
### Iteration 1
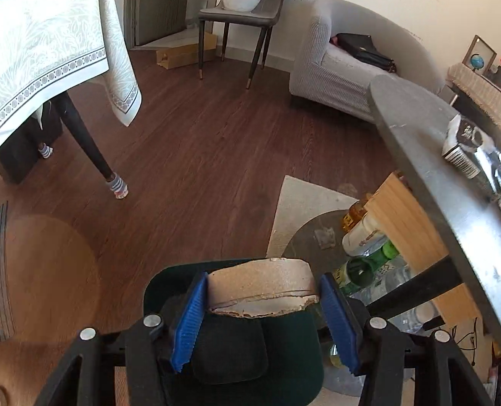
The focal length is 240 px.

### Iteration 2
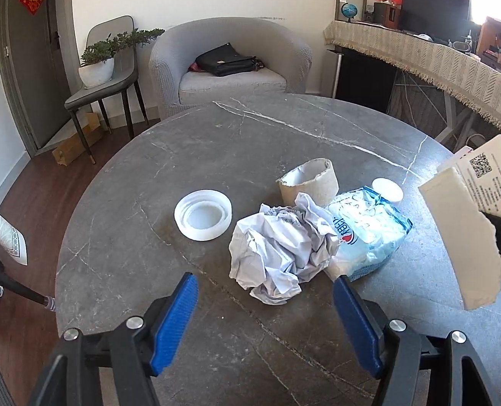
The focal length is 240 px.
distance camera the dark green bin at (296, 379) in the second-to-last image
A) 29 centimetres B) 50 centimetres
A) 29 centimetres

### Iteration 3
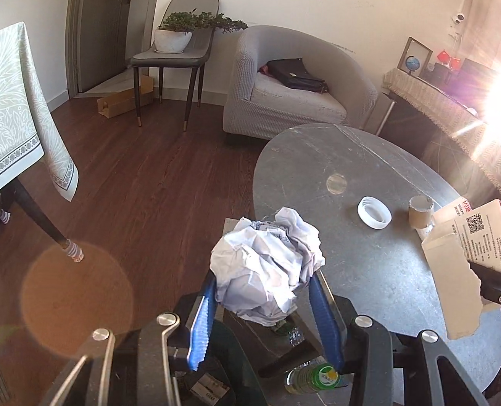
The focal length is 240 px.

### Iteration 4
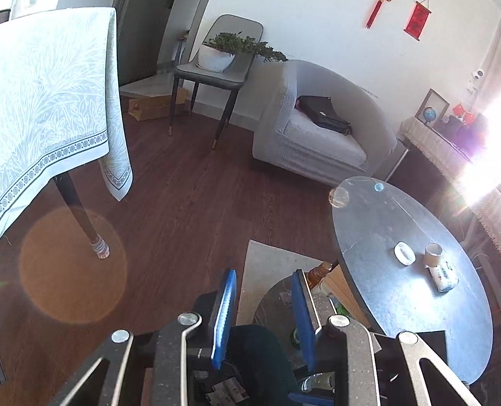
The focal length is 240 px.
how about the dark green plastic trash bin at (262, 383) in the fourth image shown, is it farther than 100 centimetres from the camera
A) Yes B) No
B) No
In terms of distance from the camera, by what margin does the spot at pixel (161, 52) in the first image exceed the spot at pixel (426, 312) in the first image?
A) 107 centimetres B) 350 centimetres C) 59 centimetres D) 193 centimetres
A) 107 centimetres
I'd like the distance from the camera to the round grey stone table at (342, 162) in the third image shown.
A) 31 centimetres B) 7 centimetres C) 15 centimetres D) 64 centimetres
A) 31 centimetres
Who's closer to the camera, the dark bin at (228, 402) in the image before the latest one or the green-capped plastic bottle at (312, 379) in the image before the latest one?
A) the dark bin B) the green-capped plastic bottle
B) the green-capped plastic bottle
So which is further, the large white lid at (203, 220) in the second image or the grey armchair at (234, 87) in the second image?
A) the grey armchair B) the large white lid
A) the grey armchair
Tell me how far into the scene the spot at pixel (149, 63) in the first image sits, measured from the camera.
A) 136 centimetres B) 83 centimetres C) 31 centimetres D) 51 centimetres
A) 136 centimetres
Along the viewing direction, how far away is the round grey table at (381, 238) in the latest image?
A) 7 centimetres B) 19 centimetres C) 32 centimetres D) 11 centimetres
C) 32 centimetres
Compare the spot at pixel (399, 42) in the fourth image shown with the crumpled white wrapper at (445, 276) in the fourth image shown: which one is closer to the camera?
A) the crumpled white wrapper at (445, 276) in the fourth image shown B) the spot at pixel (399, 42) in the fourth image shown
A) the crumpled white wrapper at (445, 276) in the fourth image shown
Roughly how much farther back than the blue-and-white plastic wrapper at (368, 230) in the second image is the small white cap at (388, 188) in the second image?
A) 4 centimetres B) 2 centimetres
A) 4 centimetres
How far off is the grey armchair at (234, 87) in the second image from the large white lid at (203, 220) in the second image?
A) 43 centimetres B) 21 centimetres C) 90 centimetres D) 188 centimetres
C) 90 centimetres
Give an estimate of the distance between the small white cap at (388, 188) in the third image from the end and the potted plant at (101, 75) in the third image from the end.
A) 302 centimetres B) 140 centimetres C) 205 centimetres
B) 140 centimetres
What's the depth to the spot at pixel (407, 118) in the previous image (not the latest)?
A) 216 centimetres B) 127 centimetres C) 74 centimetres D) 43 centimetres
B) 127 centimetres
